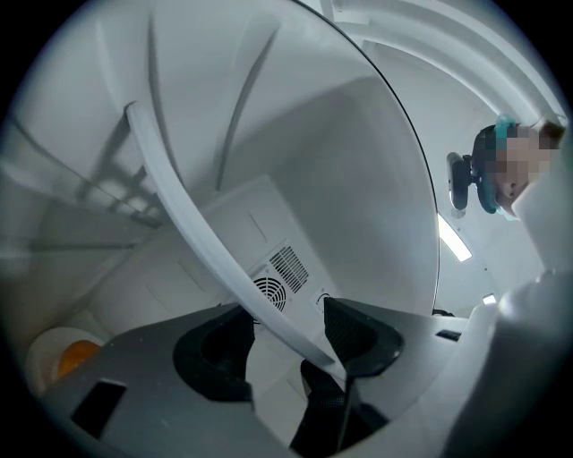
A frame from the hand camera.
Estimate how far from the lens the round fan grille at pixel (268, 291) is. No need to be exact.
Approximately 21 cm.
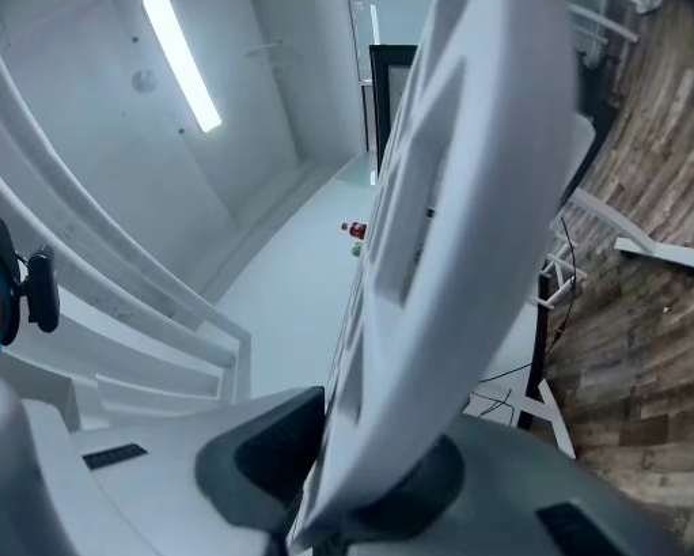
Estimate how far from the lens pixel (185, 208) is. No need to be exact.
Approximately 192 cm.
